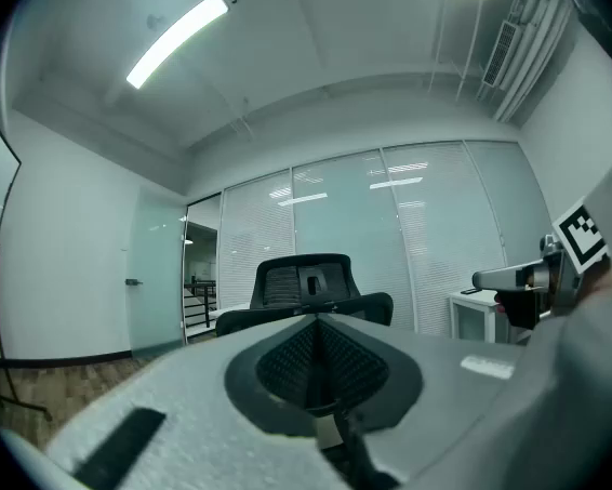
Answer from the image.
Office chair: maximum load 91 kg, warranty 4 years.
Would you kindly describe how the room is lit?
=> The room is lit by a bright, long light on the ceiling, and the image has a cool, greenish tint.
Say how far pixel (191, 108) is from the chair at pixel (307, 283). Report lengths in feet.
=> About 9.4 feet.
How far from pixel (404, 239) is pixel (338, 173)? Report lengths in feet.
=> About 3.2 feet.
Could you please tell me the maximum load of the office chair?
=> The maximum load of the office chair is 91 kg.
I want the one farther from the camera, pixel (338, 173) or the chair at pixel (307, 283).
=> Pixel (338, 173).
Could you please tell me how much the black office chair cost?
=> I'm sorry, but the price of the chair can't be told from the photo.
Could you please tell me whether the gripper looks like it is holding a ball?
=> No, there is no ball visible in the gripper.
